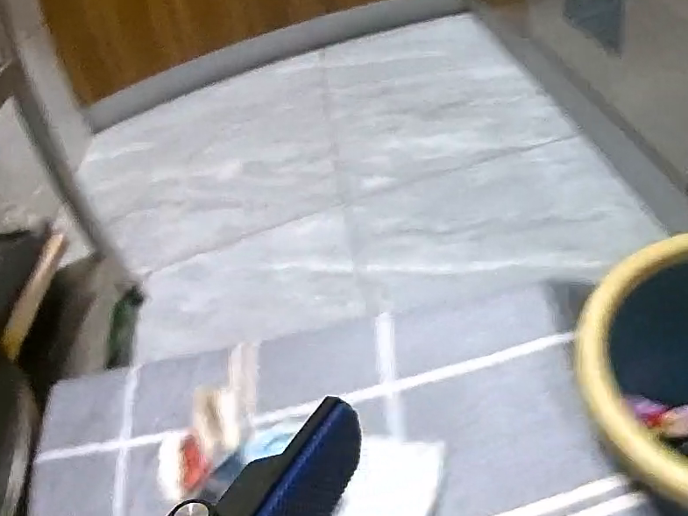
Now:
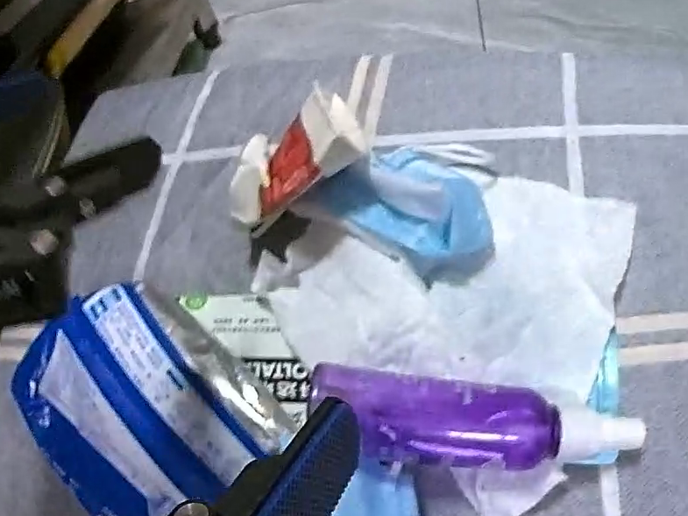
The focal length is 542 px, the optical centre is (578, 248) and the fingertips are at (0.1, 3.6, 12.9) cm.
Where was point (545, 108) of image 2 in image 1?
[369, 370]
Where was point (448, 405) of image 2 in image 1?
out of view
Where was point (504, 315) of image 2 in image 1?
out of view
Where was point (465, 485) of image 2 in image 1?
out of view
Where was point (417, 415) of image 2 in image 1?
out of view
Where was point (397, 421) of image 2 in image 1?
out of view
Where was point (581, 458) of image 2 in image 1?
out of view
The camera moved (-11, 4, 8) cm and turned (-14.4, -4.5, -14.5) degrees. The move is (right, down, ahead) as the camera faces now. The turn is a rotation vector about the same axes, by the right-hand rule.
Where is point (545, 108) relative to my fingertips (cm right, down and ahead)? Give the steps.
Same point in image 1: (369, 370)
Lens distortion: too large to triangulate
Estimated depth ≈ 30.7 cm
Right of the camera ≈ -1.9 cm
Down from the camera ≈ -8.2 cm
From the fingertips = (right, down, depth) - fingertips = (-1.9, -8.2, 30.7) - (0.1, 3.6, 12.9) = (-2.0, -11.8, 17.8) cm
Would the fingertips close on that exact spot? no
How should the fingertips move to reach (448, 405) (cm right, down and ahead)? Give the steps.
Same point in image 1: out of view, so can't triangulate
Estimated depth ≈ 17.5 cm
Right of the camera ≈ -4.4 cm
Down from the camera ≈ 5.3 cm
From the fingertips = (right, down, depth) - fingertips = (-4.4, 5.3, 17.5) - (0.1, 3.6, 12.9) = (-4.5, 1.7, 4.6) cm
Would the fingertips close on that exact spot? no
